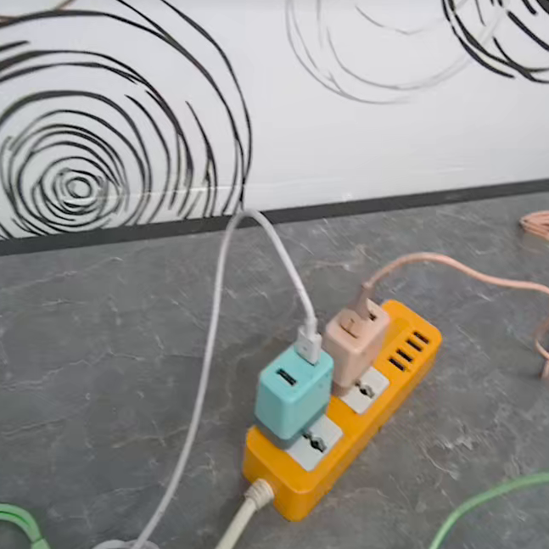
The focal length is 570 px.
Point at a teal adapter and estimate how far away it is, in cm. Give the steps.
Location: (292, 393)
Endpoints: (258, 425), (329, 355)
Size in pixels = √((329 - 258)² + (425 - 355)²) = 100 px
Real size ≈ 5.3 cm
Depth = focal length · real size / size in pixels = 570 · 5.3 / 100 = 30.2 cm
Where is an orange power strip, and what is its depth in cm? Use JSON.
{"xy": [303, 467], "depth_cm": 31.9}
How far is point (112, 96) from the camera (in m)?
0.450
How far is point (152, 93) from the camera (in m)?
0.459
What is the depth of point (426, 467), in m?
0.363
